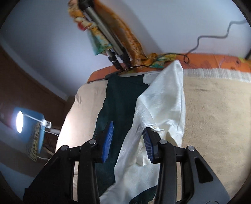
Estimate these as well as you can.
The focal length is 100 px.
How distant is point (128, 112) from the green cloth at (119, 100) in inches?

Roughly 2.1 inches.

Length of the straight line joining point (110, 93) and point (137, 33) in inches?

8.5 inches or so.

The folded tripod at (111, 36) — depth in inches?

9.4 inches from the camera.

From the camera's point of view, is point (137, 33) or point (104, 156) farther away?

The farther one is point (137, 33).

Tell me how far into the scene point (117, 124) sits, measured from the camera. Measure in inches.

About 9.0 inches from the camera.

